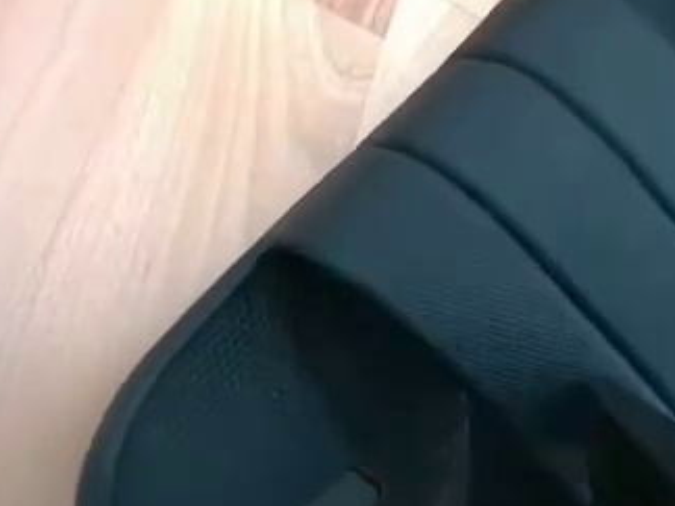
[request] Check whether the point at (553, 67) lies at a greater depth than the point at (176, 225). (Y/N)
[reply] N
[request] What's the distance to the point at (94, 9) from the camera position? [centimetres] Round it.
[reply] 15 centimeters
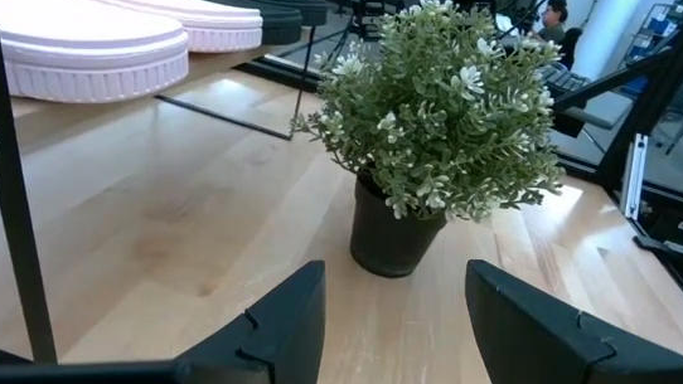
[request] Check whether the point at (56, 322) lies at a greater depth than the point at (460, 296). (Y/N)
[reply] N
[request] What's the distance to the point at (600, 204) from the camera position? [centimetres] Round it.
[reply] 65 centimeters
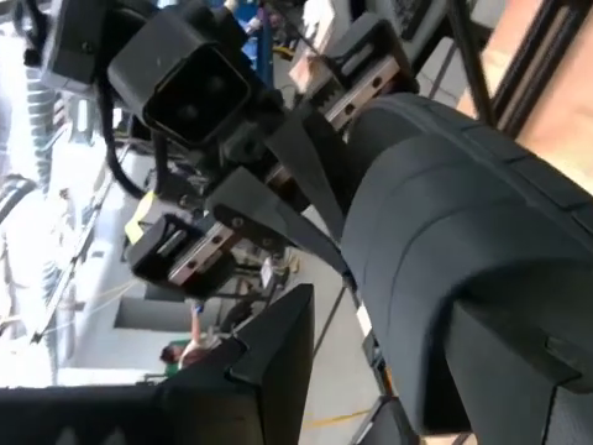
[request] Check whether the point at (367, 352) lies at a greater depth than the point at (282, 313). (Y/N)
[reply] Y
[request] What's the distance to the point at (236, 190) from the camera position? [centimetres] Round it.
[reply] 19 centimeters
